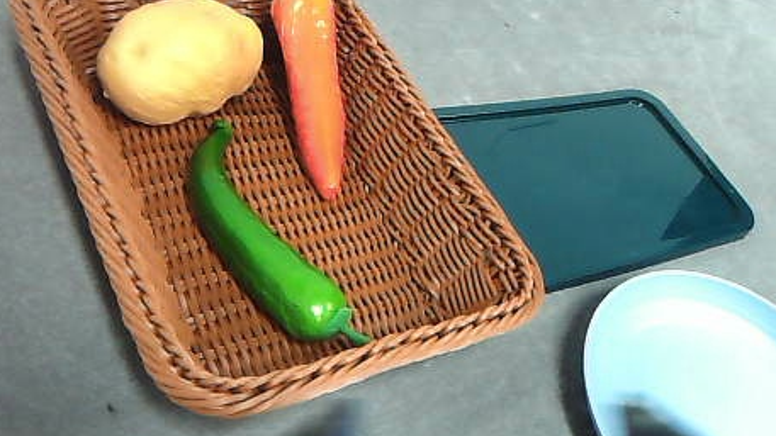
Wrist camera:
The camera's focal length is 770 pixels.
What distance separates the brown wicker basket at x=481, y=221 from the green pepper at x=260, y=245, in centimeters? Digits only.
12
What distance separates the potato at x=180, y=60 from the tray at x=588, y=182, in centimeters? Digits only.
29
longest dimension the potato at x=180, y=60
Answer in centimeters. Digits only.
9
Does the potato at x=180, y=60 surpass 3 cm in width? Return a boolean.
True
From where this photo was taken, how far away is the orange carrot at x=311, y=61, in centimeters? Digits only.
47
